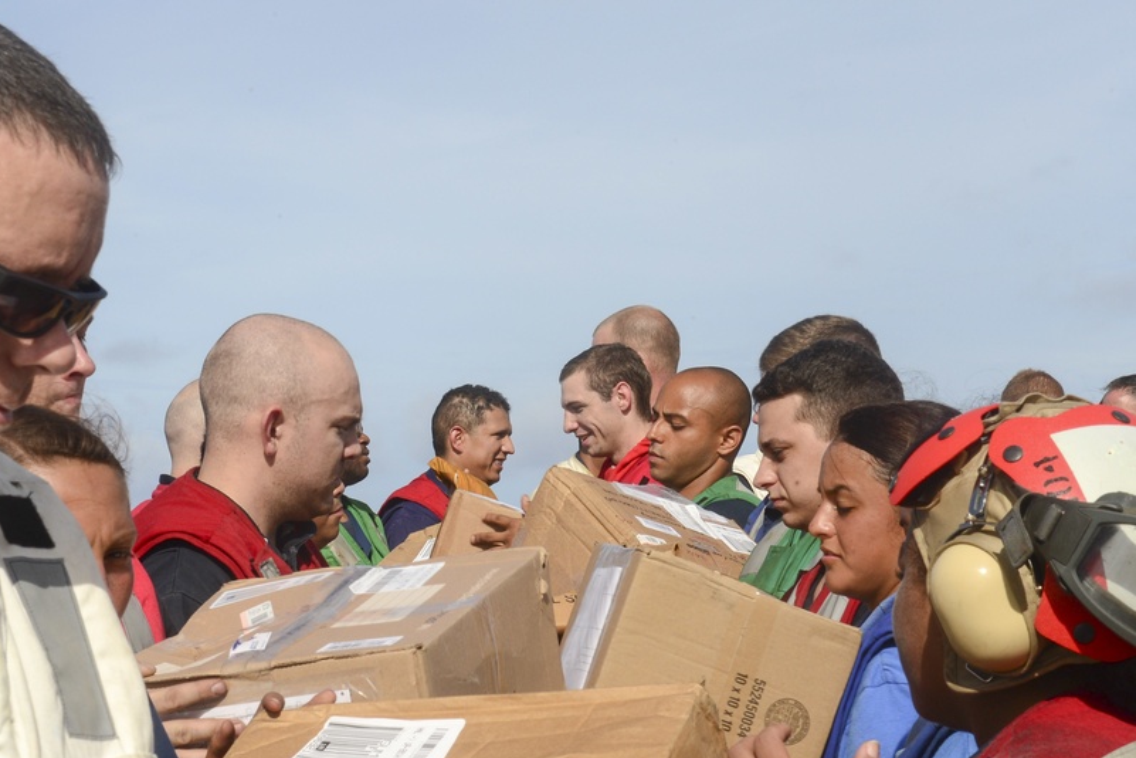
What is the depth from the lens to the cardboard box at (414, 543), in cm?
516.2
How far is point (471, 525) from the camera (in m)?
4.77
